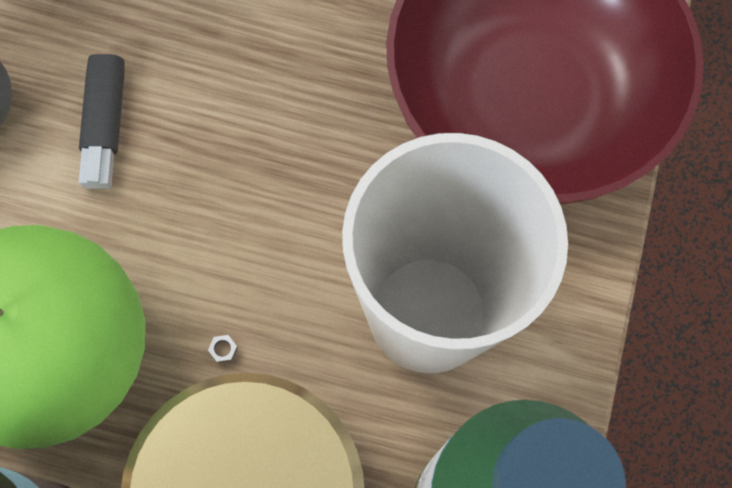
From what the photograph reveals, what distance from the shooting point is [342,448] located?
1.199ft

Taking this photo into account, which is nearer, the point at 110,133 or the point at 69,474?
the point at 69,474

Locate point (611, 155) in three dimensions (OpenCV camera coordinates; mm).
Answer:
(100, -36, 425)

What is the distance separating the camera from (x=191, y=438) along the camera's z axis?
36.5cm

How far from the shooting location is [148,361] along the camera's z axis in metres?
0.408

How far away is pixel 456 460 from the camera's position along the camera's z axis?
0.286 meters

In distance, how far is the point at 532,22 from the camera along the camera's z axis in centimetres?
45.0

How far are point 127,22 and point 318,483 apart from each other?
0.217 meters

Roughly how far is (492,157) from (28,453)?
210mm

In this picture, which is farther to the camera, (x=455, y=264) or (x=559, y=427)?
(x=455, y=264)

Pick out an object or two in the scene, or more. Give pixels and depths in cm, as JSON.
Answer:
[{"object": "plug", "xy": [101, 120], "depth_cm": 42.5}, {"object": "bowl", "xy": [552, 81], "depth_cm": 44.2}]

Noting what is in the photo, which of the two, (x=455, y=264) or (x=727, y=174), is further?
(x=727, y=174)

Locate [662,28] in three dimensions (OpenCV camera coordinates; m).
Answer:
(0.122, -0.088, 0.430)

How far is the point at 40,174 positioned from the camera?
42.9cm

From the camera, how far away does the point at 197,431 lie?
1.201ft

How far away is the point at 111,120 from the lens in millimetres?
426

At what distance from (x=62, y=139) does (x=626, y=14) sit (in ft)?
0.792

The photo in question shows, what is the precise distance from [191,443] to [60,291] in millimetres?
70
